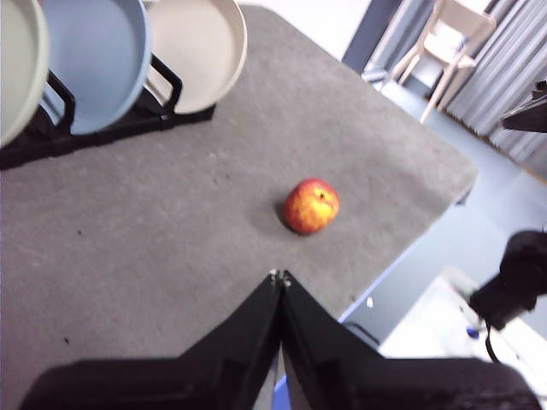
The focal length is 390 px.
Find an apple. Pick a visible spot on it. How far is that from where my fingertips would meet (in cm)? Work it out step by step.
Where the fingertips would meet: at (279, 284), depth ≈ 13.3 cm
Apple: at (311, 207), depth ≈ 51.1 cm
Ahead = object depth - fingertip depth = 51.1 - 13.3 = 37.8 cm
Right of the fingertips ≈ 4.2 cm
Down from the fingertips ≈ -2.5 cm
Distance = √(ahead² + right² + down²) = √(37.8² + 4.2² + (-2.5)²) = 38.1 cm
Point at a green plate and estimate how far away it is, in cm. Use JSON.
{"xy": [16, 65], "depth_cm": 40.4}
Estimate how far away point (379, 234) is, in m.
0.618
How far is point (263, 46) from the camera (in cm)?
94.2
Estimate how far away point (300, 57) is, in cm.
98.1
